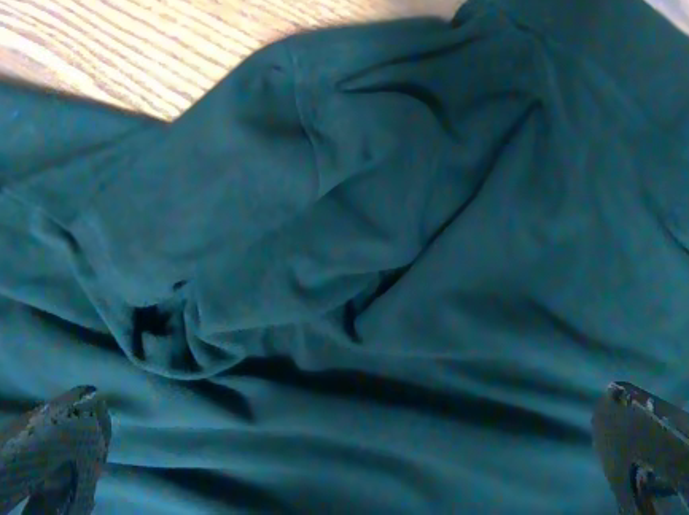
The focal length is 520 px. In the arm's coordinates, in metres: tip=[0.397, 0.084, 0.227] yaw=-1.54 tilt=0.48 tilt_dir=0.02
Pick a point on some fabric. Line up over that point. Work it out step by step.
Fabric: at (352, 271)
Spot straight below the gripper: (349, 290)
Offset right in the picture ≈ 0.001 m
Offset up in the picture ≈ 0.012 m
Picture right, in the arm's axes = (cos(yaw), sin(yaw)) = (cos(-1.54), sin(-1.54)) = (0.031, -1.000)
Picture up, in the arm's axes = (-sin(yaw), cos(yaw)) = (1.000, 0.031)
Move = offset right × picture right + offset up × picture up = 0.001 × (0.031, -1.000) + 0.012 × (1.000, 0.031) = (0.012, -0.001) m
Target = tip + move = (0.397, 0.084) + (0.012, -0.001) = (0.409, 0.083) m
Distance to move = √(0.012² + (-0.001)²) = 0.012 m
Lined up before the move (within 0.02 m)? 0.012 < 0.02, so yes
